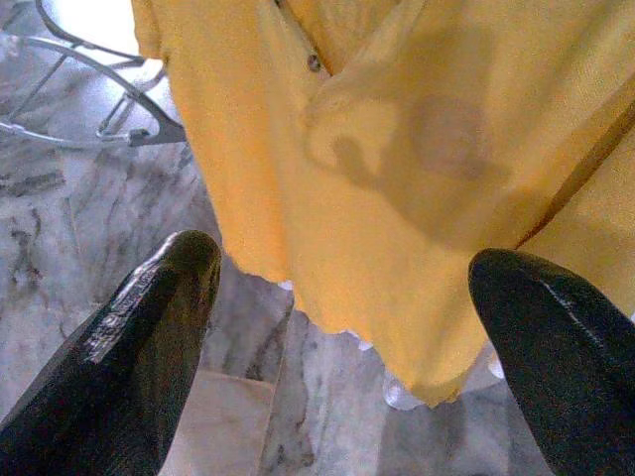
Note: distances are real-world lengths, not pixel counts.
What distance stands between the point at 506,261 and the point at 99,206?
1.005 m

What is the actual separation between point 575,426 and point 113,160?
111.5 centimetres

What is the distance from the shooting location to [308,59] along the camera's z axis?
0.272 metres

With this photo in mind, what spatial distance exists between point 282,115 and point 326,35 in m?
0.074

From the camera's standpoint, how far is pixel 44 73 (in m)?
1.180

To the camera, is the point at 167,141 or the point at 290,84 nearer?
the point at 290,84

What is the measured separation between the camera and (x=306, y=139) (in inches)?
12.54

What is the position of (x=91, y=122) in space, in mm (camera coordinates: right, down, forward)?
(-613, -309, 1073)

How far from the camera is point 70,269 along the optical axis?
841 millimetres

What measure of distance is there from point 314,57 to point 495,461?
2.261 ft

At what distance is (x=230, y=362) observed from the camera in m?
0.741

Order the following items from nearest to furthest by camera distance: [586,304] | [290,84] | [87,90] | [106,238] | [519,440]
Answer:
[586,304]
[290,84]
[519,440]
[106,238]
[87,90]

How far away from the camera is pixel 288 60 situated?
0.905 feet

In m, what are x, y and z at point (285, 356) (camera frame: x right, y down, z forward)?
(-0.065, 0.222, 0.747)

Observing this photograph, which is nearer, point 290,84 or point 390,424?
point 290,84

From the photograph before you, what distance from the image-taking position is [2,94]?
1128 millimetres

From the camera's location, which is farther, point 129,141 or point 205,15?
point 129,141

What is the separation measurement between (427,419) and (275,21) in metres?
0.661

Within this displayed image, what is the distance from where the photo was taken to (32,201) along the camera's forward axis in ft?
3.061

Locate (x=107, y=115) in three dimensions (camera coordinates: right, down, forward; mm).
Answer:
(-576, -330, 1083)

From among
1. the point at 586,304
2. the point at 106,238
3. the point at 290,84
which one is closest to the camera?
the point at 586,304

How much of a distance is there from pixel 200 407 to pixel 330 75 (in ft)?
2.055

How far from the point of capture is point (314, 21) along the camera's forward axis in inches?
10.23
